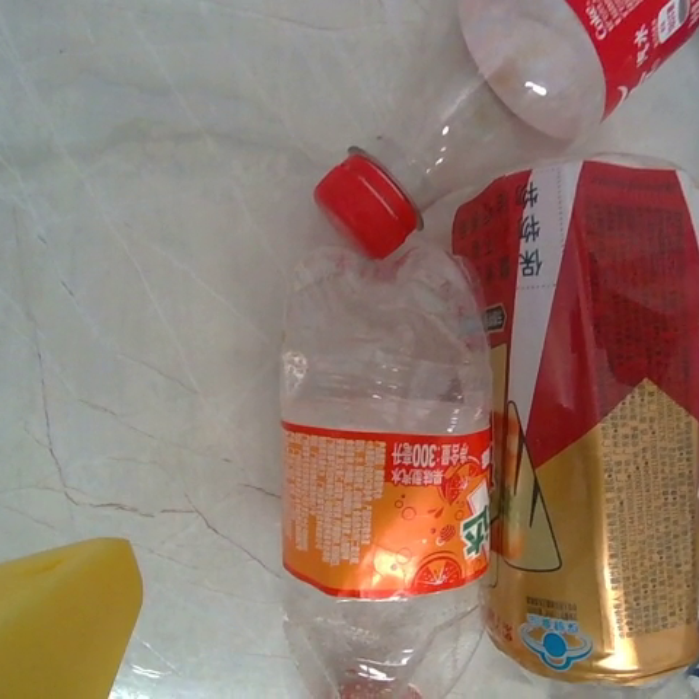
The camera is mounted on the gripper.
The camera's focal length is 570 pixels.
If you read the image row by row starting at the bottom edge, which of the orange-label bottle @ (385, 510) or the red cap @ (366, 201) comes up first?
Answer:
The orange-label bottle.
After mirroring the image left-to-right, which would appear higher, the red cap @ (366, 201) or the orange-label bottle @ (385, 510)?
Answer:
The red cap.
